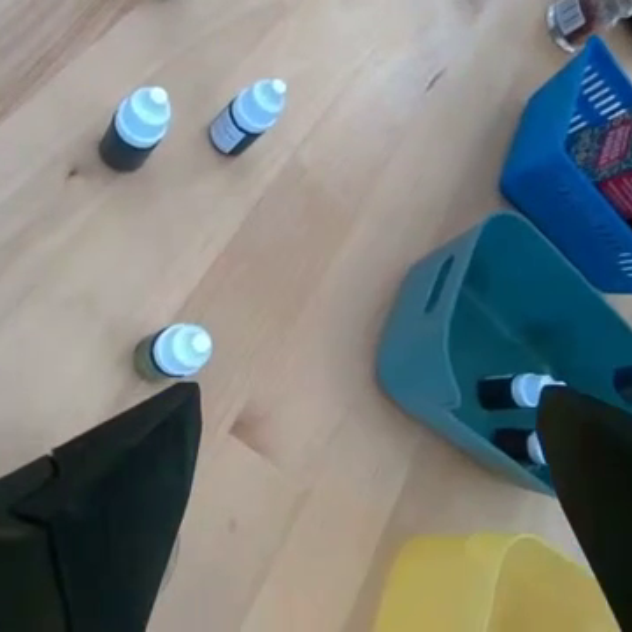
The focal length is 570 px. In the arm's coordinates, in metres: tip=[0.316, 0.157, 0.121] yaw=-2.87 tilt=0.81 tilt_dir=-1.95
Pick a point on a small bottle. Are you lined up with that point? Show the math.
Small bottle: pixel (248, 116)
Where the gripper would land, going straight down: (157, 434)
Error right in the picture ≈ 0.017 m
Error up in the picture ≈ 0.127 m
Picture right, in the arm's axes = (cos(yaw), sin(yaw)) = (cos(-2.87), sin(-2.87)) = (-0.963, -0.268)
Picture up, in the arm's axes = (-sin(yaw), cos(yaw)) = (0.268, -0.963)
Move = error right × picture right + error up × picture up = 0.017 × (-0.963, -0.268) + 0.127 × (0.268, -0.963) = (0.018, -0.127) m
Goal = tip + move = (0.316, 0.157) + (0.018, -0.127) = (0.334, 0.030) m
Distance to move = √(0.018² + (-0.127)²) = 0.128 m
Lined up (within 0.02 m)? 0.128 ≥ 0.02, so no
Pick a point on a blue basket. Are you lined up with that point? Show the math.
Blue basket: pixel (631, 264)
Where the gripper would land, going straight down: (157, 434)
Error right in the picture ≈ 0.286 m
Error up in the picture ≈ 0.114 m
Picture right, in the arm's axes = (cos(yaw), sin(yaw)) = (cos(-2.87), sin(-2.87)) = (-0.963, -0.268)
Picture up, in the arm's axes = (-sin(yaw), cos(yaw)) = (0.268, -0.963)
Move = error right × picture right + error up × picture up = 0.286 × (-0.963, -0.268) + 0.114 × (0.268, -0.963) = (-0.245, -0.186) m
Goal = tip + move = (0.316, 0.157) + (-0.245, -0.186) = (0.071, -0.029) m
Distance to move = √((-0.245)² + (-0.186)²) = 0.308 m
Lined up (within 0.02 m)? 0.308 ≥ 0.02, so no
